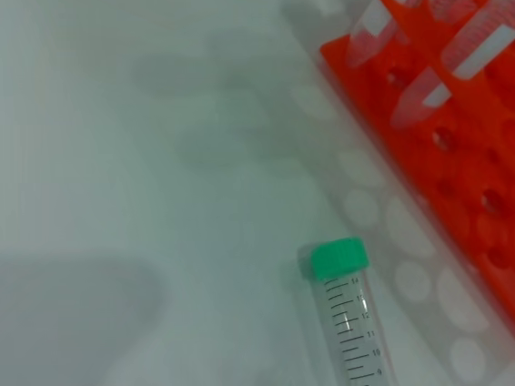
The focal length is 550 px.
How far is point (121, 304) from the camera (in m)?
0.18
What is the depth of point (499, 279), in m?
0.23
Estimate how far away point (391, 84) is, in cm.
25.4
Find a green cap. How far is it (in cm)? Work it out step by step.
Pixel: (342, 257)
Endpoints: (312, 266), (365, 250)
Span in pixels = sqrt((365 - 312)^2 + (266 - 250)^2) = 55 px
Actual span: about 2.0 cm
Depth = focal length * actual span / span in pixels = 550 * 2.0 / 55 = 20.0 cm
